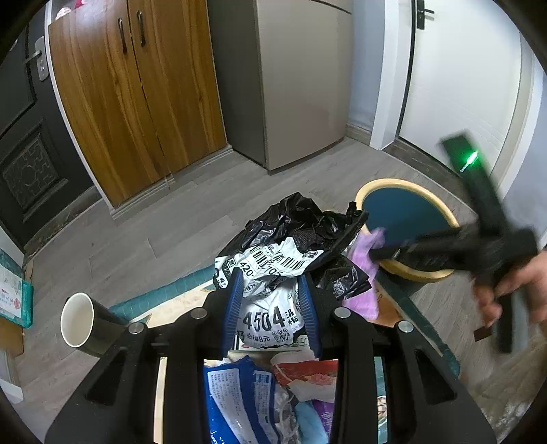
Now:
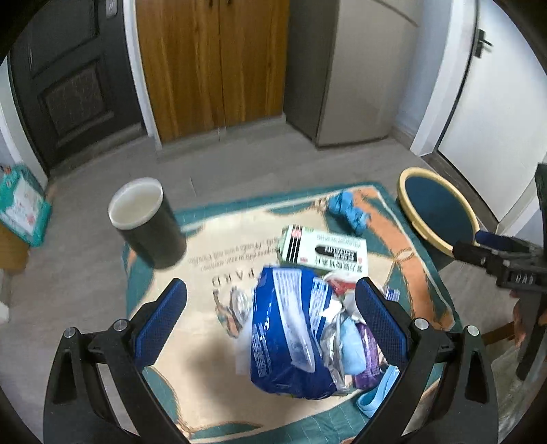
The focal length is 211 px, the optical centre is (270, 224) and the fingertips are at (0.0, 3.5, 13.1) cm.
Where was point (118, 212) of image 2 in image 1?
[65, 329]
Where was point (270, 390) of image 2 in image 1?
out of view
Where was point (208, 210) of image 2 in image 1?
[150, 296]
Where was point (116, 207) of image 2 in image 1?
[63, 322]
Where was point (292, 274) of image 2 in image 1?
[227, 375]
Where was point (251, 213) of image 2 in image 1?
[190, 294]
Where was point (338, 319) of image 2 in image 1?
[288, 406]
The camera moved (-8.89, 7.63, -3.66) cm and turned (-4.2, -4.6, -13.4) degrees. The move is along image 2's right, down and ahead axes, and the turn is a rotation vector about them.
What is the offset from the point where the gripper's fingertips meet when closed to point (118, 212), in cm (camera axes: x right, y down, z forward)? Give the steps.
In image 1: (65, 329)
Lens distortion: too large to triangulate
Depth: about 21.9 cm
Right of the camera: about -19.5 cm
Down from the camera: about -1.5 cm
Offset = (right, down, depth) - fingertips = (-19.5, -1.5, 21.9) - (0.0, 3.5, 13.1) = (-19.5, -5.0, 8.8) cm
Would the fingertips close on that exact spot? no
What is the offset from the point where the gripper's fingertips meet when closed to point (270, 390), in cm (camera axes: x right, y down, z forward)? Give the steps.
In image 1: out of view, so can't triangulate
Depth: about 14.3 cm
Right of the camera: about 0.0 cm
Down from the camera: about 14.7 cm
Offset = (right, down, depth) - fingertips = (0.0, 14.7, 14.3) - (0.0, 3.5, 13.1) = (0.0, 11.2, 1.2) cm
Would the fingertips close on that exact spot? no
